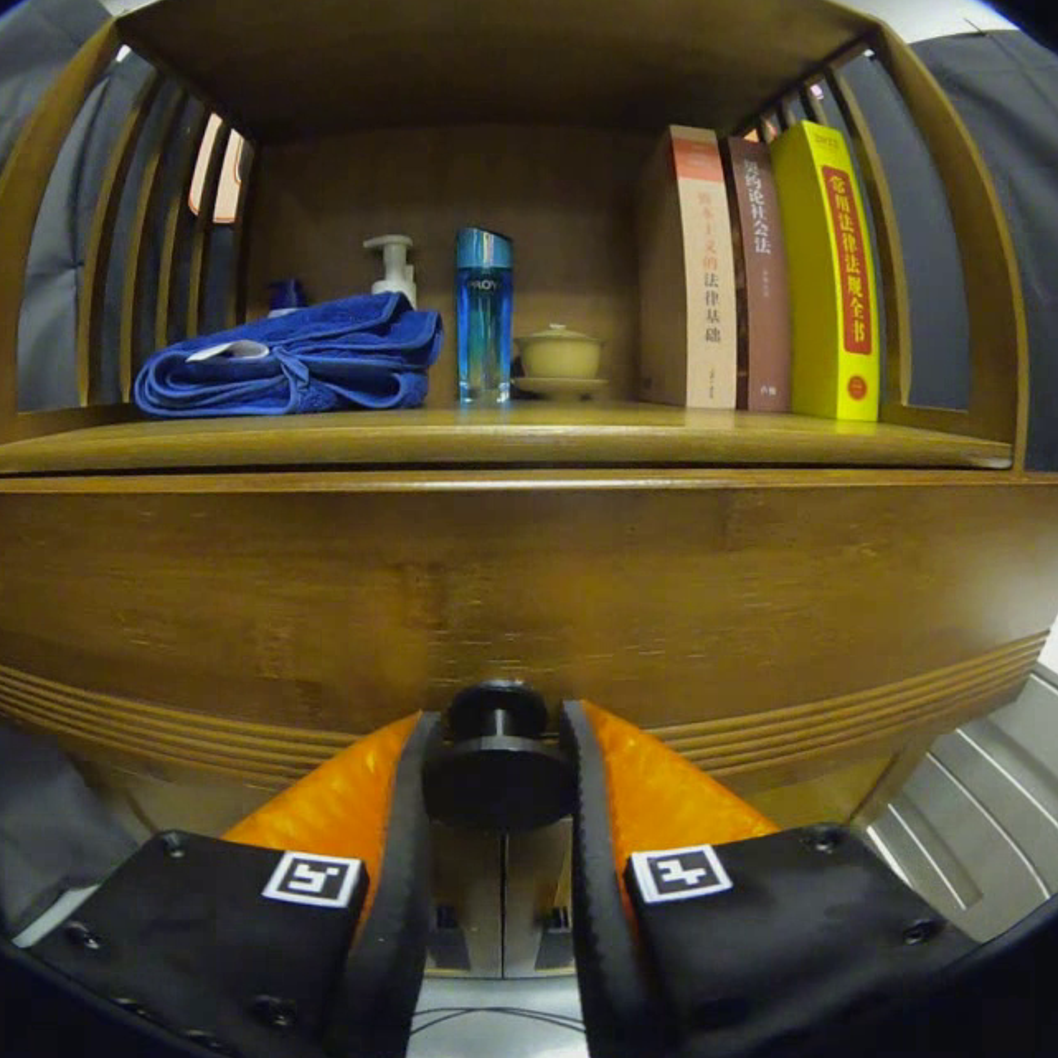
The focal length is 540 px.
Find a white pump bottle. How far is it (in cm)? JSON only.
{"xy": [392, 266], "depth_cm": 46.1}
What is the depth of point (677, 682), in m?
0.155
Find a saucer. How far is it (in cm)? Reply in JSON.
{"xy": [563, 390], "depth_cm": 45.2}
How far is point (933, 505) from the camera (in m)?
0.144
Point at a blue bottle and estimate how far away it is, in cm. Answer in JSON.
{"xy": [484, 316], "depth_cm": 45.4}
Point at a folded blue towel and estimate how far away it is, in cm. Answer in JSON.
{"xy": [291, 360], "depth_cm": 26.8}
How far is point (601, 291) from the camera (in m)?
0.501
